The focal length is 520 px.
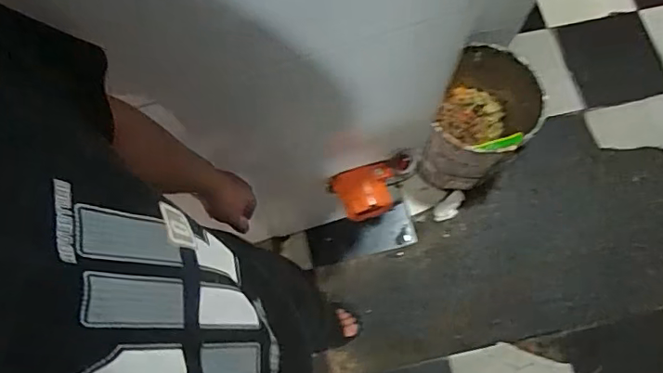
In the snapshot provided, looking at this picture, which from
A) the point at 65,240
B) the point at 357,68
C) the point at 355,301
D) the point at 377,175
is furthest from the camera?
the point at 355,301

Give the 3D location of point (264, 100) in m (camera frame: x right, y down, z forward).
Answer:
(-0.103, -0.131, 0.787)

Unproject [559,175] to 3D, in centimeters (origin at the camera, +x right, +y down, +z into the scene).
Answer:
(66.2, -3.1, 149.8)

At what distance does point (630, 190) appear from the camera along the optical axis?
4.678 feet

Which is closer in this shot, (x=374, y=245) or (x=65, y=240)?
(x=65, y=240)

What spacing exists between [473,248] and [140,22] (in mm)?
1056

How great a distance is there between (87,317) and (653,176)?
5.127ft

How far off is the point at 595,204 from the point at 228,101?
1.096 m

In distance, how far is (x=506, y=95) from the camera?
4.466 feet

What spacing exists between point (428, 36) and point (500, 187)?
36.12 inches

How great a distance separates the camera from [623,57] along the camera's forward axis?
1.639m

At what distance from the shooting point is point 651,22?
1642 mm

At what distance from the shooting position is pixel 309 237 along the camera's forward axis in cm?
144.3

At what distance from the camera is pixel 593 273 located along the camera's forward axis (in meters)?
1.297

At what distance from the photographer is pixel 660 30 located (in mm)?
1639

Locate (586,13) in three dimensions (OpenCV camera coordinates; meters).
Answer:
(0.816, -0.554, 1.651)

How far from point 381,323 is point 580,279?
0.517m

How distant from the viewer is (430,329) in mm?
1350

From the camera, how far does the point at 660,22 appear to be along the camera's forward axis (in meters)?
1.651

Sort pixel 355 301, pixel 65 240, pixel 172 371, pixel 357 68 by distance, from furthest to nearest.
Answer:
pixel 355 301 → pixel 357 68 → pixel 172 371 → pixel 65 240

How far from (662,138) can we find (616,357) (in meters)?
0.672

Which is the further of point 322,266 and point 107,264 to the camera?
point 322,266

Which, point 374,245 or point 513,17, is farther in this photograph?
point 374,245
